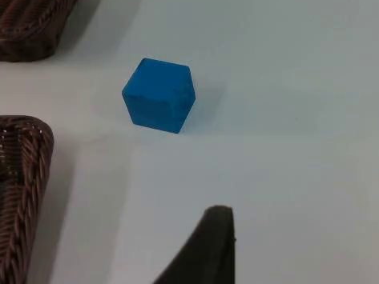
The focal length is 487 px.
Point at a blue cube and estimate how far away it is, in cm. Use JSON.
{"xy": [159, 94], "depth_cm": 45.0}
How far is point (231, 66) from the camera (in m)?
0.537
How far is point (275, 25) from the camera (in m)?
0.578
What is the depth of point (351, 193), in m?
0.430
